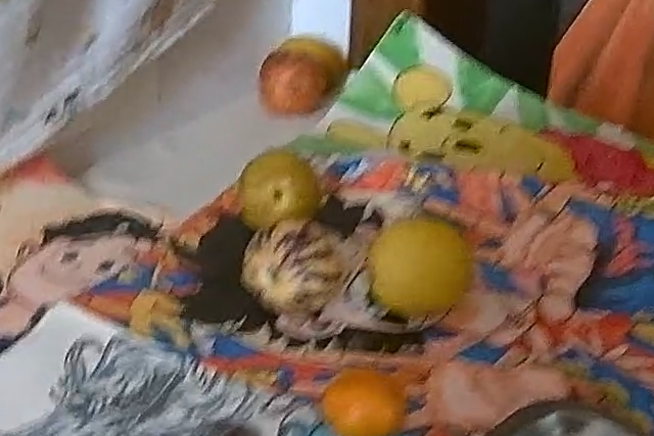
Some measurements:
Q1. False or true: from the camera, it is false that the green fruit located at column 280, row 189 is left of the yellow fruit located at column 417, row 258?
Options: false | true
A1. false

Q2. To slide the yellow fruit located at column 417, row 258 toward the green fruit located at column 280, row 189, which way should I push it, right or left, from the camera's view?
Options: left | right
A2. left

